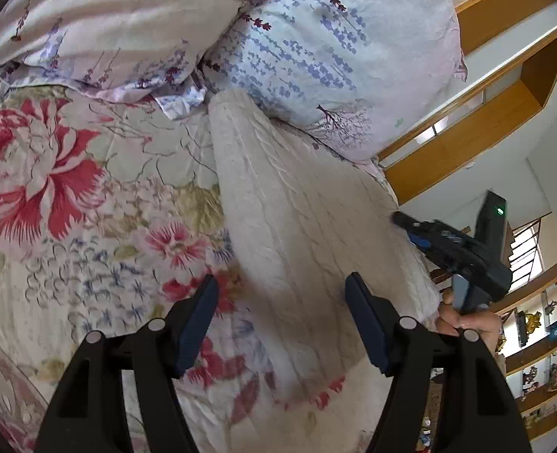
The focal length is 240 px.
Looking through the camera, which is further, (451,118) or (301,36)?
(451,118)

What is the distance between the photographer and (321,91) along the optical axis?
0.251 metres

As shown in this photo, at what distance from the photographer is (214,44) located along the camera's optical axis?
183 mm

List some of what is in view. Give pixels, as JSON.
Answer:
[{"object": "floral bedsheet", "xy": [74, 207]}]

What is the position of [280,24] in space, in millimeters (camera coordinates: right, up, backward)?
(1, 202, -171)

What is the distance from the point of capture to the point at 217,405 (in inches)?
3.84

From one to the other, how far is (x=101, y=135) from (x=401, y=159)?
1.820m

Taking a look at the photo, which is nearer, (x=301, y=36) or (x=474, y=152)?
(x=301, y=36)

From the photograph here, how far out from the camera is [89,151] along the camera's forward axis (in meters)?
0.108

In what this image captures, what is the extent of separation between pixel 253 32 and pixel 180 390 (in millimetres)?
289

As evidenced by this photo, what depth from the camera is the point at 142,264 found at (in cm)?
11.0

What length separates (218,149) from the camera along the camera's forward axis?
0.561 feet

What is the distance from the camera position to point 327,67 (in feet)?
0.728

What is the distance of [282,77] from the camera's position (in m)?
0.222

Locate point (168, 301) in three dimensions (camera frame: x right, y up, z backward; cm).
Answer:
(-5.9, -4.0, -11.2)

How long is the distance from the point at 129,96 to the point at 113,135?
4.8 centimetres

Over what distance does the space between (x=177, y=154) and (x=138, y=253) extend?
0.275 feet

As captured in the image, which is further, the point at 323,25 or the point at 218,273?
the point at 323,25
